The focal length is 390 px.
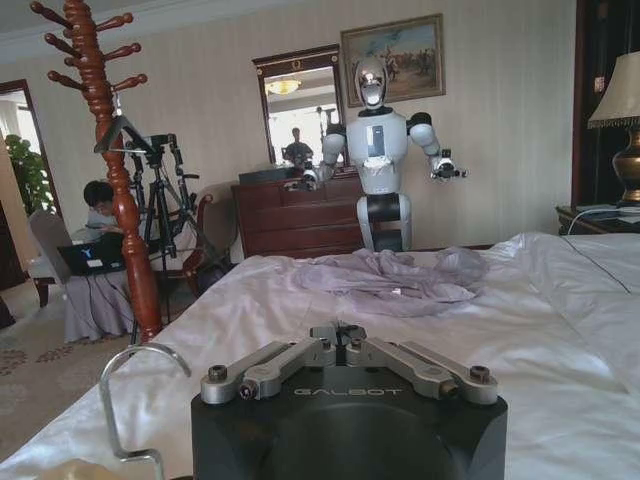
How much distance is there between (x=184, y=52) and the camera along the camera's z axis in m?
3.479

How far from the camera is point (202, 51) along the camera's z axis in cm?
344.9

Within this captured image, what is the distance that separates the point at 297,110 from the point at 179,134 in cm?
116.0

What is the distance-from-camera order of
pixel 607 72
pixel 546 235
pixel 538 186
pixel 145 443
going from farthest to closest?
pixel 538 186 → pixel 607 72 → pixel 546 235 → pixel 145 443

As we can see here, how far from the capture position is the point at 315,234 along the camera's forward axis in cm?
318.6

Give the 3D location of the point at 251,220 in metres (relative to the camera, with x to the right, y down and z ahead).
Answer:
(-0.526, -0.178, 3.222)

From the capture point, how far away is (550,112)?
307.9cm

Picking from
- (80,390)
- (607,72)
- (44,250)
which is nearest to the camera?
(80,390)

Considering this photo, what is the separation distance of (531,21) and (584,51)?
0.446 m

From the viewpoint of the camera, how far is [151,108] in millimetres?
3654

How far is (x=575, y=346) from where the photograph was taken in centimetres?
76.3

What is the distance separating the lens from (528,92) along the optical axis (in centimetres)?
307.7

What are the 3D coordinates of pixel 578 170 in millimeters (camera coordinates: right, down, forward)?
(2056, -561, 3043)

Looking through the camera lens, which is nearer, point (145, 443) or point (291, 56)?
point (145, 443)

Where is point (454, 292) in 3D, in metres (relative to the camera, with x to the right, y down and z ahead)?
(0.362, 0.131, 1.020)

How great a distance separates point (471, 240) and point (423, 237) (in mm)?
411

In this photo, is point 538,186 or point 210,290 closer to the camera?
point 210,290

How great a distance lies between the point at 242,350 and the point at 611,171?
10.603ft

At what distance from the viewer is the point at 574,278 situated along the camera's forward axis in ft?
3.295

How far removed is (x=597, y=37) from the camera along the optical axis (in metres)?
2.814

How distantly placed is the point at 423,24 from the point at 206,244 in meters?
2.433

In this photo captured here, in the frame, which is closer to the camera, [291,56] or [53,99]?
[291,56]

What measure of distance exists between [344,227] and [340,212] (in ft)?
0.409
